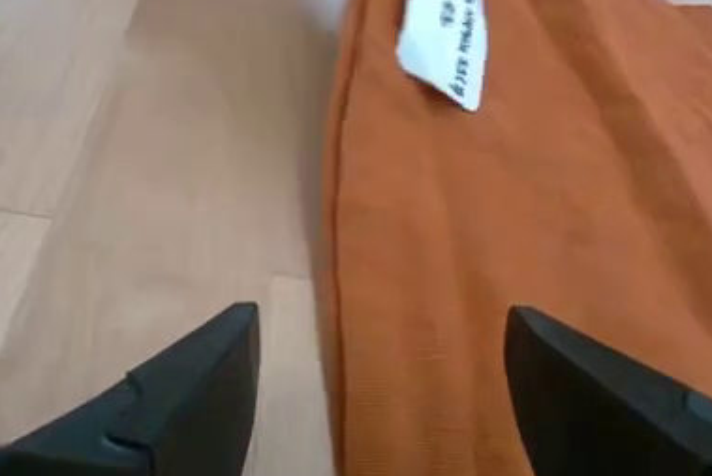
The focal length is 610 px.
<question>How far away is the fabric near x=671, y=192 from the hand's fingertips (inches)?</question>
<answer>4.7 inches</answer>
